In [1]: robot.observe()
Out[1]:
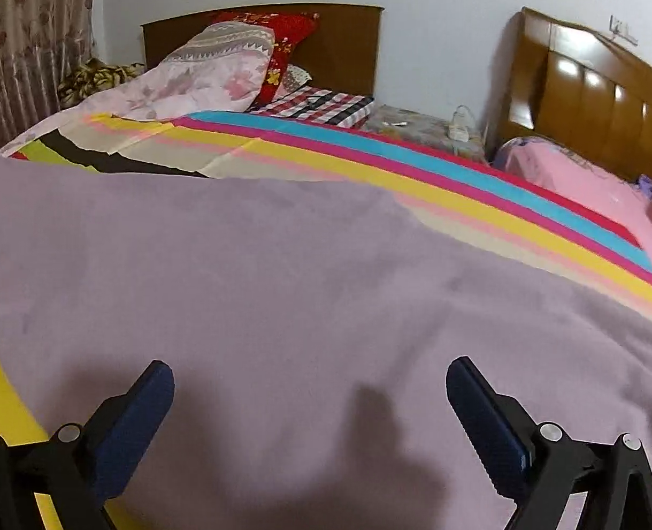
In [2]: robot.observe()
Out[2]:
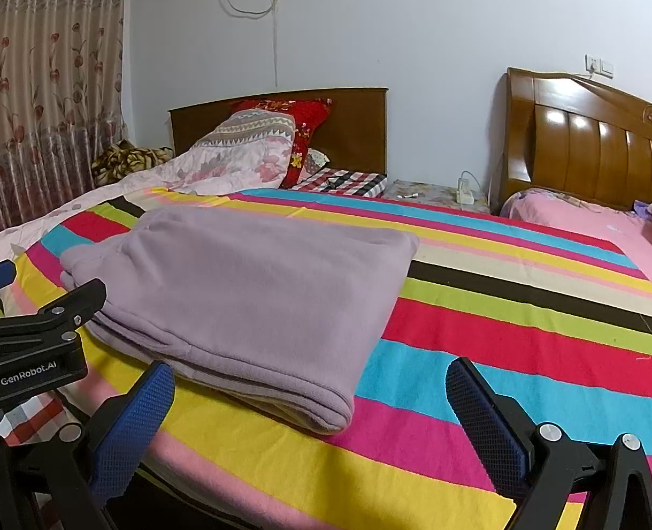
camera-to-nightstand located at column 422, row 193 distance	147 cm
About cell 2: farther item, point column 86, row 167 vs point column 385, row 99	point column 86, row 167
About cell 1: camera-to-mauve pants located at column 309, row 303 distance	19 cm
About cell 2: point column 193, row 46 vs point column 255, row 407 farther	point column 193, row 46
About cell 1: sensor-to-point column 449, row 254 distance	23 cm
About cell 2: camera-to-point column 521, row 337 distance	25 cm
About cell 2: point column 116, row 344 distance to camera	21 cm
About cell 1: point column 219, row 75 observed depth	104 cm
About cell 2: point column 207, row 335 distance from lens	20 cm
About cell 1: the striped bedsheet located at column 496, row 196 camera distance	36 cm
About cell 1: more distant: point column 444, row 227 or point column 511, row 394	point column 444, row 227
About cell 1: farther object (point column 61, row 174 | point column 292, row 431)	point column 61, row 174
